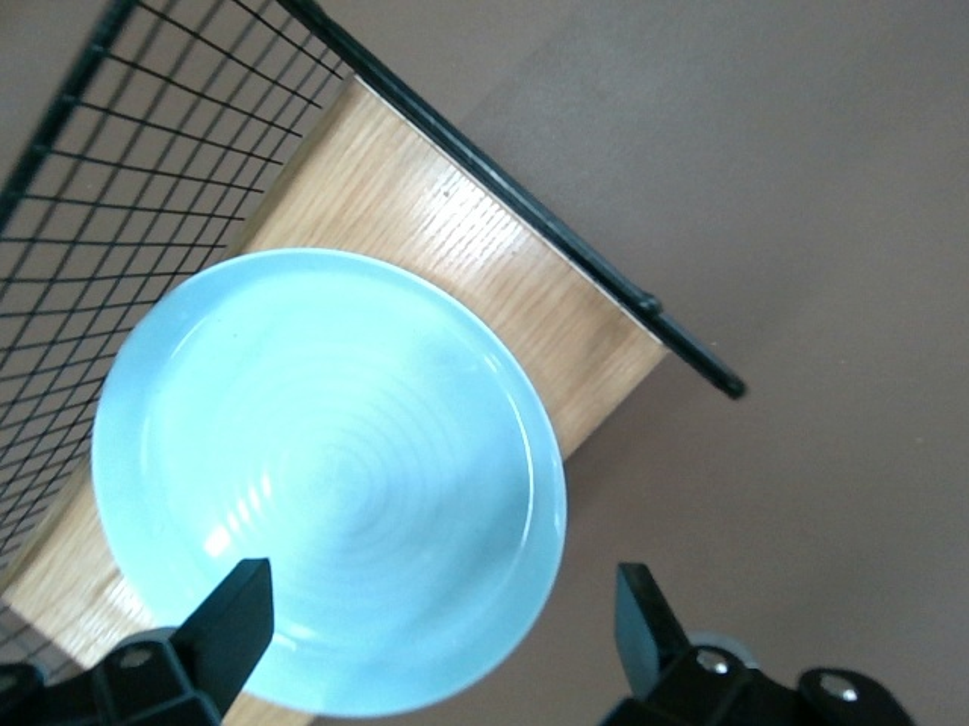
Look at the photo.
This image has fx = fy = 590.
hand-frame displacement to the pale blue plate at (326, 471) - left: 5.3 centimetres, up: 0.9 centimetres, forward: 7.2 centimetres
